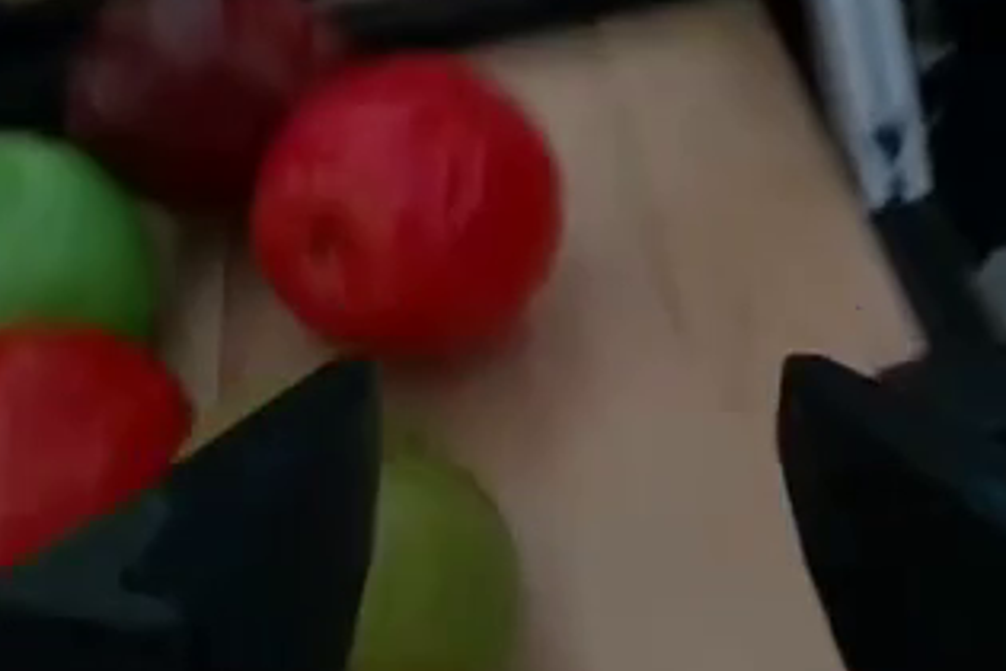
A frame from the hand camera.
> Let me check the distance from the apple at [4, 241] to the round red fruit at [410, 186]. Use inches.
4.4
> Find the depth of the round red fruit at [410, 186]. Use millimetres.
253
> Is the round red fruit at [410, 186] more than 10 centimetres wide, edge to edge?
no
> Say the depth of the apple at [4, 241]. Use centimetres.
27.3
